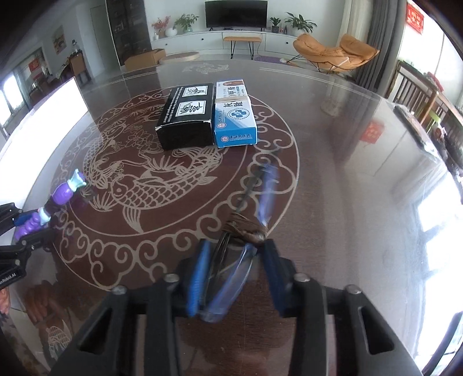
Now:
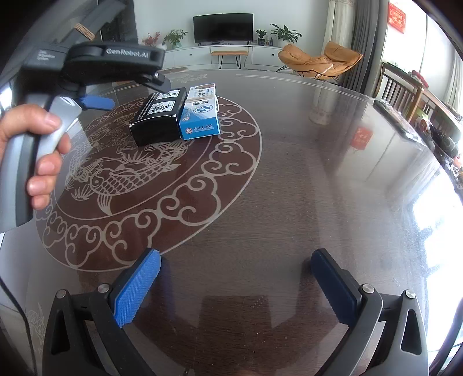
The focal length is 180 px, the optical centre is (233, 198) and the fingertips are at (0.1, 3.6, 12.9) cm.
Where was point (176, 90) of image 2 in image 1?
[204, 86]
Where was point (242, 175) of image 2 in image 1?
[284, 195]
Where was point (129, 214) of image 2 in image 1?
[165, 234]
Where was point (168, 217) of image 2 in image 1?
[211, 240]
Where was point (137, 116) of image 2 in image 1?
[162, 115]
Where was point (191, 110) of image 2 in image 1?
[225, 113]
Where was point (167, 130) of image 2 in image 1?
[198, 134]
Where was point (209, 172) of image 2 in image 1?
[250, 189]
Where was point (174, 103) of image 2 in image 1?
[204, 104]
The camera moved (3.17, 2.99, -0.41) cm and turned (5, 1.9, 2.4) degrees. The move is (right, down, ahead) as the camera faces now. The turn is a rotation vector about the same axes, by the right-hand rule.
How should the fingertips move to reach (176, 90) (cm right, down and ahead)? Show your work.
Match in image 1: (204, 86)
Lens distortion: too large to triangulate
Estimated depth ≈ 22.3 cm
Right of the camera ≈ -8.5 cm
Down from the camera ≈ -16.2 cm
Offset = (right, down, depth) - fingertips = (-8.5, -16.2, 22.3) - (0.1, 3.6, 12.9) = (-8.6, -19.8, 9.4) cm
Between the fingers? no
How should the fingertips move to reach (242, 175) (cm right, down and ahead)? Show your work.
Match in image 1: (284, 195)
Lens distortion: small
With the camera's turn undone = (284, 195) rotated by (-5, -1.9, -2.4) degrees = (278, 209)
Parallax in x = 278 - 242 = 36 px
Pixels from centre = 278 - 233 = 45 px
Depth = (focal length · move right - pixels from centre · move ahead) / parallax = (180 · 3.17 - 45 · (-0.41)) / 36 = (570.6 - (-18.45)) / 36 = 589.05 / 36 = 16.4 cm
Right of the camera = (x - centre x) · depth / focal length = (242 - 233) · 16.4 / 180 = 0.8 cm
Down from the camera = (y - centre y) · depth / focal length = (175 - 198) · 16.4 / 180 = -2.1 cm
Offset = (right, down, depth) - fingertips = (0.8, -2.1, 16.4) - (0.1, 3.6, 12.9) = (0.7, -5.7, 3.5) cm
Between the fingers? no
